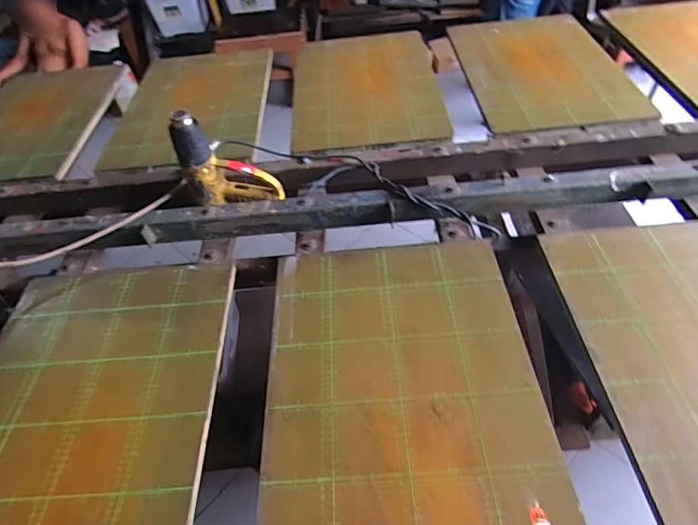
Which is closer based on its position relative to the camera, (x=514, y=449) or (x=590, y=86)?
(x=514, y=449)

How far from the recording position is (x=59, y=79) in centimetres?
137.5

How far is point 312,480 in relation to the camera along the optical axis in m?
0.572

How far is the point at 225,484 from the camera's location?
49.34 inches

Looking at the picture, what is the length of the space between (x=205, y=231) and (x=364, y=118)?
50.3 cm

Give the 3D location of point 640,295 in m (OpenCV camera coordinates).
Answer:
(0.475, 0.054, 0.707)

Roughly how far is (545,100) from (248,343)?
3.587 feet

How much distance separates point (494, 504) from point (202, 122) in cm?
107.6

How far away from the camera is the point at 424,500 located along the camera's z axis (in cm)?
54.7

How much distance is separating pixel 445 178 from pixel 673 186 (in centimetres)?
43.9

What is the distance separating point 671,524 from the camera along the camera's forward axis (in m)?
0.505

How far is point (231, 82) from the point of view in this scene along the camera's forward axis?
1.235m

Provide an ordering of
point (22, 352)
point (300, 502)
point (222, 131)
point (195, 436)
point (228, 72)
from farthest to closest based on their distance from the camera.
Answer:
1. point (228, 72)
2. point (222, 131)
3. point (22, 352)
4. point (195, 436)
5. point (300, 502)

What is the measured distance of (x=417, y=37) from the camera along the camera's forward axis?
51.08 inches

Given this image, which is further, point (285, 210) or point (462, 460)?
point (285, 210)

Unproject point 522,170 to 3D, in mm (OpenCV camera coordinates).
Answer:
(369, -196, 925)

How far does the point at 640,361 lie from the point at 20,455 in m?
0.894

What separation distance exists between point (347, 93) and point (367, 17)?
162.5 centimetres

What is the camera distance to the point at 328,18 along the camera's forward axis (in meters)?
2.472

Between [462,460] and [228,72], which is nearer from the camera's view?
[462,460]

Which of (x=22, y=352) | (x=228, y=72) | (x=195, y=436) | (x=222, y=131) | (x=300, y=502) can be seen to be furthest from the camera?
(x=228, y=72)

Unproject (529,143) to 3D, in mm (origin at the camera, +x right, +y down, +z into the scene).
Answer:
(373, -247, 900)

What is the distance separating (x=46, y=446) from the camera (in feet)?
2.024
